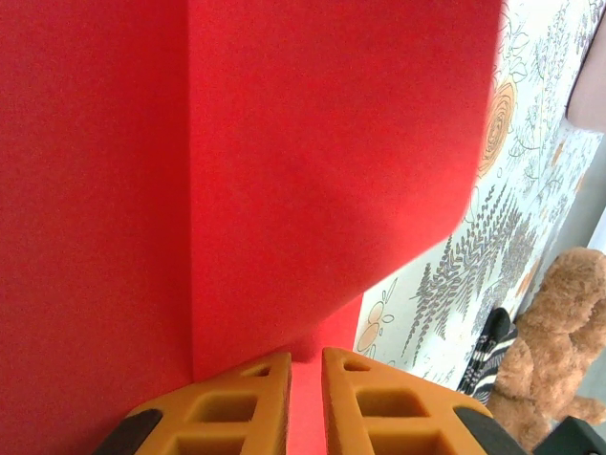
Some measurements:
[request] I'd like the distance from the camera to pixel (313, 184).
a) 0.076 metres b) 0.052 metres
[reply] a
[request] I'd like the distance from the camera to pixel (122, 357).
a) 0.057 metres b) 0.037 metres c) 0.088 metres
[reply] a
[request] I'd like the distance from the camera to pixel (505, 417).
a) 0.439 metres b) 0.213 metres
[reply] a
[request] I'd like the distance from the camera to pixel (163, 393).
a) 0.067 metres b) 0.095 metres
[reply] a
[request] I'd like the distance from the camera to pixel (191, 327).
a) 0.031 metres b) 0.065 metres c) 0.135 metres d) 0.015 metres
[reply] b
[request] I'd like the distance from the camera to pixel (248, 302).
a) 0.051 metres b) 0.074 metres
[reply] b
